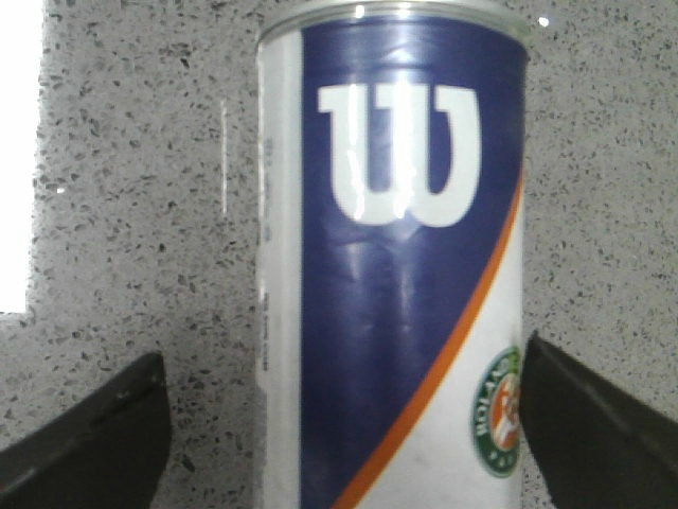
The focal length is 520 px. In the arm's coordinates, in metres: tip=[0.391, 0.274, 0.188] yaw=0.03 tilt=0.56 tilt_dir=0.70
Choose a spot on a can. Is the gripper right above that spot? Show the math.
Can: at (392, 101)
Where the gripper would land: (349, 385)
Offset right in the picture ~ 0.004 m
Offset up in the picture ~ 0.060 m
Picture right, in the arm's axes = (cos(yaw), sin(yaw)) = (cos(0.03), sin(0.03)) = (1.000, 0.030)
Picture up, in the arm's axes = (-sin(yaw), cos(yaw)) = (-0.030, 1.000)
Move = offset right * picture right + offset up * picture up = 0.004 * (1.000, 0.030) + 0.060 * (-0.030, 1.000) = (0.002, 0.060) m
New position = tip + move = (0.391, 0.274) + (0.002, 0.060) = (0.393, 0.334) m
Distance to move = sqrt(0.002**2 + 0.060**2) = 0.060 m
Lined up (within 0.02 m)? 0.060 >= 0.02, so no
